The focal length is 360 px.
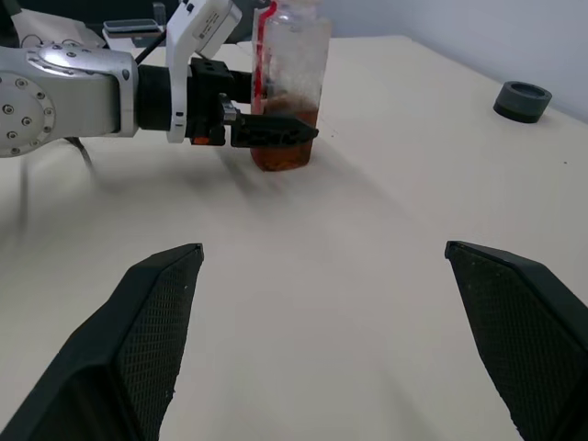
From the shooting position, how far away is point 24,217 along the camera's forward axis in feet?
0.914

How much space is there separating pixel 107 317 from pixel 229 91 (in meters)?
0.267

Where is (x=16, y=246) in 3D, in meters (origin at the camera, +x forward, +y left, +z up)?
(0.257, 0.195, -0.018)

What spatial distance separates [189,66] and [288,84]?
0.266 feet

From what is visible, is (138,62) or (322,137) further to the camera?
(322,137)

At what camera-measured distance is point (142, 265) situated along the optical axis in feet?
0.257

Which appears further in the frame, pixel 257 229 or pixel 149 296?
pixel 257 229

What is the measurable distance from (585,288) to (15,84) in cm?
42.4

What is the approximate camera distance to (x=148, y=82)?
0.880ft

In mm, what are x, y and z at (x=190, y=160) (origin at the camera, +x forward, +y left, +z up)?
(361, 98, 61)

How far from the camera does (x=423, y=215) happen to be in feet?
1.084

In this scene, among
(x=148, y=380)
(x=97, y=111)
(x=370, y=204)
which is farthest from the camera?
(x=370, y=204)

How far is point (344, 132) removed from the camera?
43.9cm

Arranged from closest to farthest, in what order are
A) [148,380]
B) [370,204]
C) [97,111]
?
[148,380] < [97,111] < [370,204]

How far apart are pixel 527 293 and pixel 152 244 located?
248 mm

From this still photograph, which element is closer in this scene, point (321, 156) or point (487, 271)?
point (487, 271)

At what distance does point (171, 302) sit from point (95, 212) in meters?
0.249

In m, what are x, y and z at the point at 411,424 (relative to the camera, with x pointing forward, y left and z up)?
(0.190, -0.065, -0.108)

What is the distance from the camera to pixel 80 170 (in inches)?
13.03

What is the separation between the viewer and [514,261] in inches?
3.08

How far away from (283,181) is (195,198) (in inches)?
3.39

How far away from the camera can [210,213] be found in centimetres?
30.2

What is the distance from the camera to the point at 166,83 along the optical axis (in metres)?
0.272
